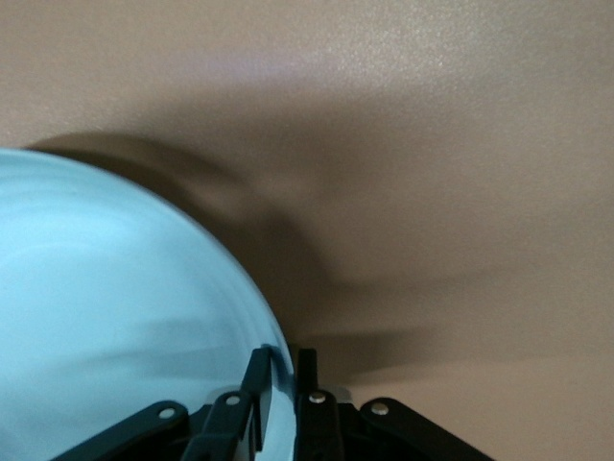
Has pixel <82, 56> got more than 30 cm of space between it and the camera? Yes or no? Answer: No.
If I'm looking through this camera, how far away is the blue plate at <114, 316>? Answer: Somewhere near 15.9 cm.
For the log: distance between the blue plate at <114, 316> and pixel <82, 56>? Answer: roughly 10.2 cm
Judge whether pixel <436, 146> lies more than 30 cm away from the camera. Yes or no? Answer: No.
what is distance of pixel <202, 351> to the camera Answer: Depth: 16.2 cm.
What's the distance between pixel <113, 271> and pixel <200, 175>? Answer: Best guess: 5.7 cm.
